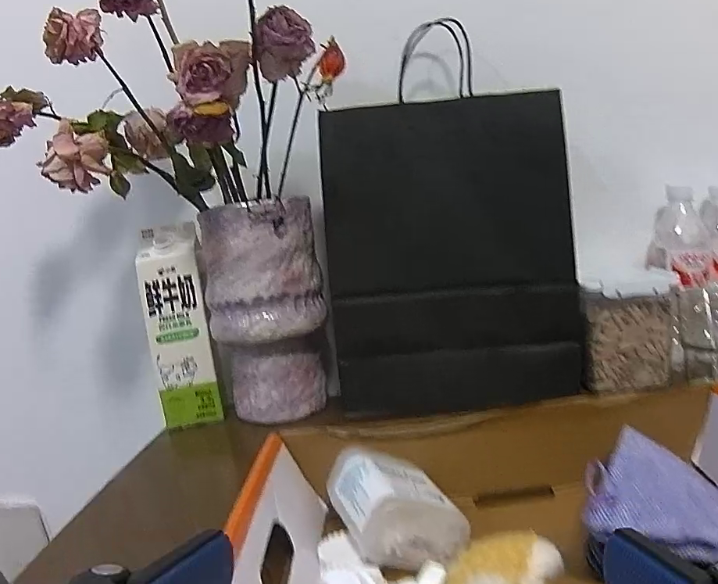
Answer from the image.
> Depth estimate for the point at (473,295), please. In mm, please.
Looks like 603 millimetres.
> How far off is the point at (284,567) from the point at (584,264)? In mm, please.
About 549 millimetres apart.
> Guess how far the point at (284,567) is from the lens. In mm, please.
I'd say 295 millimetres.
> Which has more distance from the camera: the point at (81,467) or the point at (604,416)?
It's the point at (81,467).
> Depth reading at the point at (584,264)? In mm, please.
Approximately 696 millimetres.
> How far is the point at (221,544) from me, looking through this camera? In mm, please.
It's roughly 135 millimetres from the lens.
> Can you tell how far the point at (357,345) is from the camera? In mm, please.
I'd say 625 millimetres.
